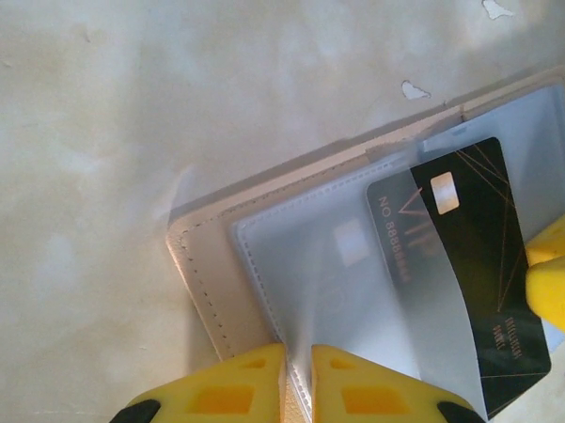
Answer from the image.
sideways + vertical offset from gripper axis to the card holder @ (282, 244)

Left: 0.4 cm, up: 2.6 cm.

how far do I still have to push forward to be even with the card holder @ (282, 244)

1.5 cm.

